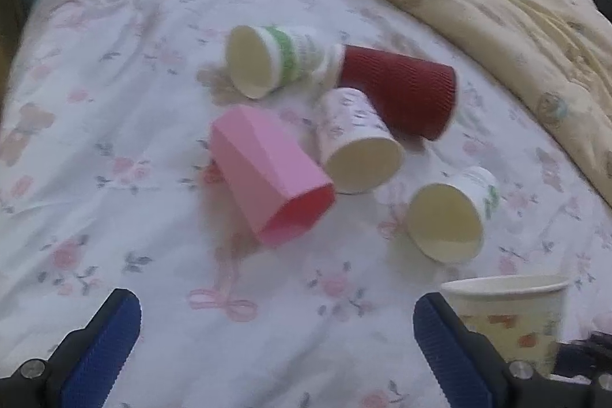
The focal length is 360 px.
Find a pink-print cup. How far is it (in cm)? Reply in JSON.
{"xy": [358, 141], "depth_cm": 25.6}
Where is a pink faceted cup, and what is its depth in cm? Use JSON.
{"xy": [268, 178], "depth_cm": 22.5}
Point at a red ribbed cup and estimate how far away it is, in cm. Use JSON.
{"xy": [401, 92], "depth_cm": 30.9}
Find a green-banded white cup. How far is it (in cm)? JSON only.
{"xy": [274, 57], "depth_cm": 29.6}
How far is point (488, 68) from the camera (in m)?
0.44
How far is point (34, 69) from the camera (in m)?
0.28
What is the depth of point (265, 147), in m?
0.24
